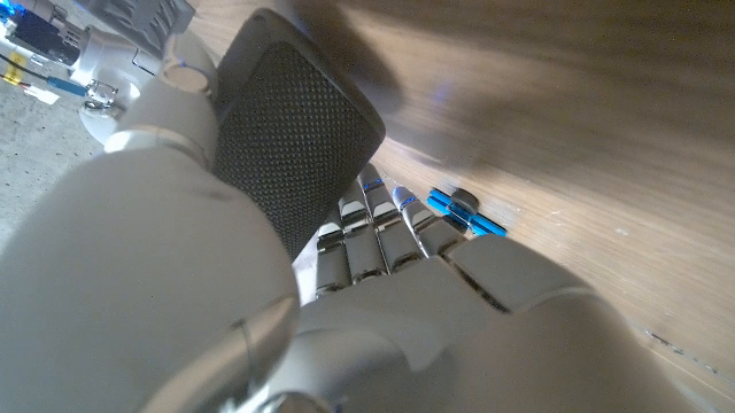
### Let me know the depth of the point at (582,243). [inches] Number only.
5.8

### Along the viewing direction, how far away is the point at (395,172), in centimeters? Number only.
31.7

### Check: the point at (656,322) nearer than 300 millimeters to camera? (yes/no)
yes

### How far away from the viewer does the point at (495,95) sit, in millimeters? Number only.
84

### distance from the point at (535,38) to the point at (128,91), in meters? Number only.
0.419

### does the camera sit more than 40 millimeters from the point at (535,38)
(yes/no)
yes

